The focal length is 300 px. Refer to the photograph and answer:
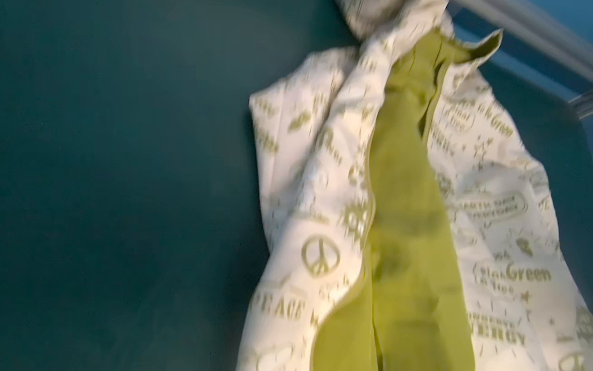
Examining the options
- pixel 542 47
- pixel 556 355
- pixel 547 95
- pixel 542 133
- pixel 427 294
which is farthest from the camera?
pixel 547 95

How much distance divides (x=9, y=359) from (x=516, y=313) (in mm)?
414

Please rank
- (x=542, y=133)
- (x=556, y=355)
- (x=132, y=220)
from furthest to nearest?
(x=542, y=133) > (x=556, y=355) > (x=132, y=220)

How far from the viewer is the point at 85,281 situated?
0.188 m

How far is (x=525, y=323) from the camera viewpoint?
310mm

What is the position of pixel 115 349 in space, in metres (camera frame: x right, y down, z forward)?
(-0.122, 0.103, 0.182)

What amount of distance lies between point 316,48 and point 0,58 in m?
0.317

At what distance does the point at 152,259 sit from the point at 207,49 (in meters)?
0.208

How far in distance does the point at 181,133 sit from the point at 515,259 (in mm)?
373

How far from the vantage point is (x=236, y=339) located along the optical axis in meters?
0.223

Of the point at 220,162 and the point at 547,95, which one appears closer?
the point at 220,162

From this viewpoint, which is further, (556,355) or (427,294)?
(556,355)

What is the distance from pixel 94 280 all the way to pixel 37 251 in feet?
0.133

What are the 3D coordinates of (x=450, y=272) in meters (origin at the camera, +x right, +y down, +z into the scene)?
(0.129, 0.072, 0.272)

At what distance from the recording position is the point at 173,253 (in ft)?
0.735

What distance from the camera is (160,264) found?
216 mm

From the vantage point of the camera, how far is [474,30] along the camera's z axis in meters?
0.559

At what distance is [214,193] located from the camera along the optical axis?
0.855 ft

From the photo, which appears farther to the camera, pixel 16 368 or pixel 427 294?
pixel 427 294

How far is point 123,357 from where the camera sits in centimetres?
18.3

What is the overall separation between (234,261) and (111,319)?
9.7 cm

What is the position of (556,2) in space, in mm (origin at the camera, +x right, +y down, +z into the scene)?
(388, -256, 547)

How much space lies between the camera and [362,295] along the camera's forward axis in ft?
0.830
